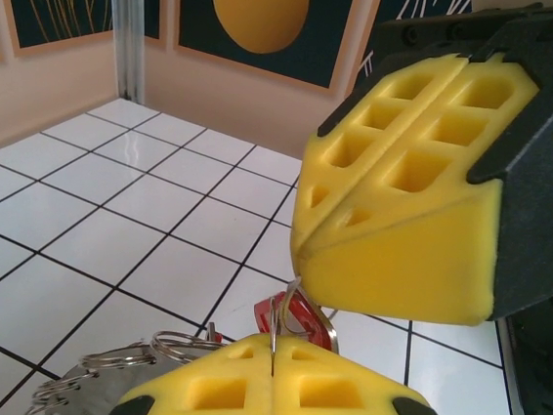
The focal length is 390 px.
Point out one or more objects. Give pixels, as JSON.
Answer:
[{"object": "red-tagged key", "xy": [294, 313]}, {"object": "thin metal ring", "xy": [274, 341]}]

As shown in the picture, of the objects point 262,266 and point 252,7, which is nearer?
point 262,266

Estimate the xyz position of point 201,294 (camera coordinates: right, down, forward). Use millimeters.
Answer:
(-79, 92, 406)

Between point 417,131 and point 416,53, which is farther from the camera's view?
point 416,53

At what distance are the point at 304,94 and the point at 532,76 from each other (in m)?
0.658

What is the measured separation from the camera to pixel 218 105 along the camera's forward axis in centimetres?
77.9

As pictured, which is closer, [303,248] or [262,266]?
[303,248]

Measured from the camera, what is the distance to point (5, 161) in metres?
0.522

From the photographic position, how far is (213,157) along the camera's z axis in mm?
638

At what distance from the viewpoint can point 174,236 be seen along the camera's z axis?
46.9 cm

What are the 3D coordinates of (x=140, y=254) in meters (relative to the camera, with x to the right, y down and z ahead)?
(-0.155, 0.053, 0.434)

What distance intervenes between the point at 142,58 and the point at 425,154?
32.27 inches

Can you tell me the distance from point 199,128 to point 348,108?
2.104 ft

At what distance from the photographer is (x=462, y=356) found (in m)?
0.405

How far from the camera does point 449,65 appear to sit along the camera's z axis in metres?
0.096

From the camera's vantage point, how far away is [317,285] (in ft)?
0.269

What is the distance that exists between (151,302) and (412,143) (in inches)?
14.01

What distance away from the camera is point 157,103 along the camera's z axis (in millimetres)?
827
